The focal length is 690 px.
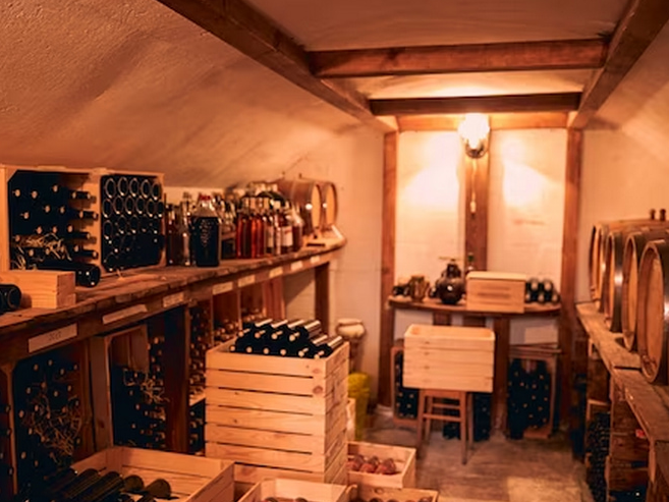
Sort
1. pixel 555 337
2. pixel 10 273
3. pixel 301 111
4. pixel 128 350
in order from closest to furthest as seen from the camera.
pixel 10 273, pixel 128 350, pixel 301 111, pixel 555 337

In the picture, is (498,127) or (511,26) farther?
(498,127)

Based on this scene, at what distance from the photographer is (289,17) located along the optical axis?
117 inches

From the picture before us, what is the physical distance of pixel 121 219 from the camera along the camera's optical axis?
10.7 feet

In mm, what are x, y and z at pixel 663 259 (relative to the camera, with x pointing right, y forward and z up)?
(1191, 2519, -30)

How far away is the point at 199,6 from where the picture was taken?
227cm

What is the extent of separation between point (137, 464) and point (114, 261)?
982mm

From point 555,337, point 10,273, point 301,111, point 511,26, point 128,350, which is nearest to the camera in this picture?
point 10,273

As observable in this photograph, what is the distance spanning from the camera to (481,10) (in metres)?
2.86

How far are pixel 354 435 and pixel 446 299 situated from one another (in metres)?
1.48

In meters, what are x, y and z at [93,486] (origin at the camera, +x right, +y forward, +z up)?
(-0.99, 2.81, -0.97)

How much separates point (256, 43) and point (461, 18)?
2.93 ft

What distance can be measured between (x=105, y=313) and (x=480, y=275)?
378cm

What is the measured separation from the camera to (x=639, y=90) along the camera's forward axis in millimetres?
4111

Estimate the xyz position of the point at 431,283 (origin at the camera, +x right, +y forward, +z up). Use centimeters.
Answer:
(89, 637, -30)

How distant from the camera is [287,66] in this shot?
3286mm

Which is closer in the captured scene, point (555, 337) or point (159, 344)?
point (159, 344)

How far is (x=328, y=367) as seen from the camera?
3284 millimetres

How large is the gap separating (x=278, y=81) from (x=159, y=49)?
127cm

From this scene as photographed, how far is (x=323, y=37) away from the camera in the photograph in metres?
3.28

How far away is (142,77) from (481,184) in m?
3.75

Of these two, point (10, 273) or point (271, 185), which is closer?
point (10, 273)

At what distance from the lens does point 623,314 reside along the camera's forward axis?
346 centimetres
